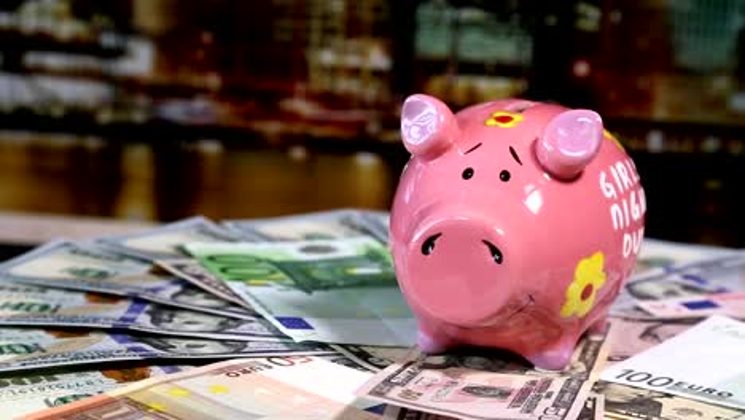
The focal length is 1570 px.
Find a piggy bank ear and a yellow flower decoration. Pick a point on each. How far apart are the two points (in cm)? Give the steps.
Piggy bank ear: at (569, 142), depth ≈ 54.4 cm
Yellow flower decoration: at (585, 285), depth ≈ 55.8 cm
Difference in the image plane ≈ 5.1 cm
Depth difference = 55.8 − 54.4 = 1.4 cm
Straight-line distance = √(difference in the image plane² + depth difference²) = √(5.1² + 1.4²) = 5.3 cm
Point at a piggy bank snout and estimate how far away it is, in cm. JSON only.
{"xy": [459, 271], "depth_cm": 53.4}
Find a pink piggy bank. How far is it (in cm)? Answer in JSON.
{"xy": [511, 226], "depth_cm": 53.5}
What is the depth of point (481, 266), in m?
0.53
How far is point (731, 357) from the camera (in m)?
0.58
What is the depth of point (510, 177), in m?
0.55
